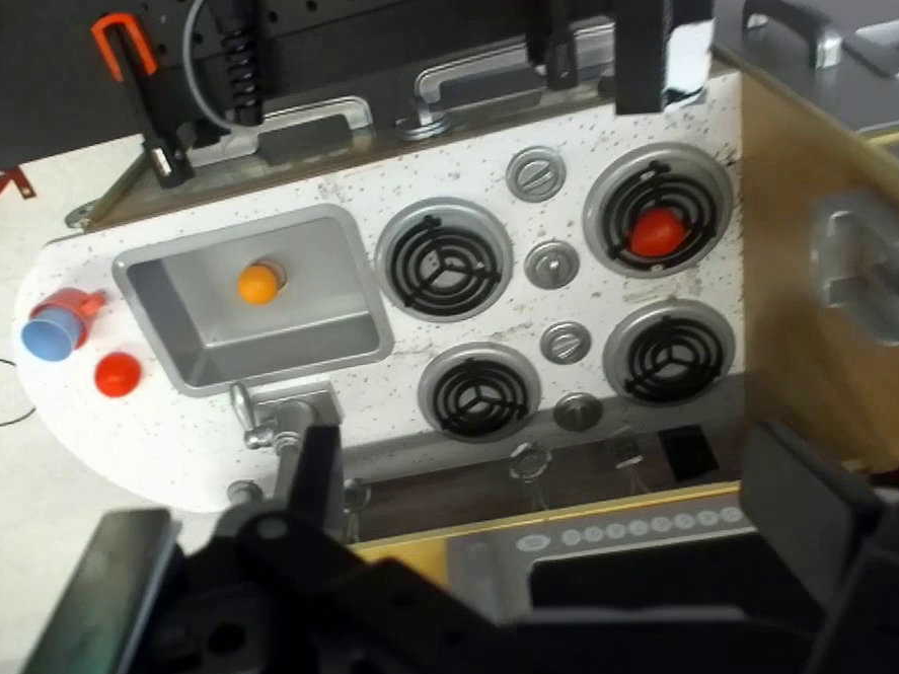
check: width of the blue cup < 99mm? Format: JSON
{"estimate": true}

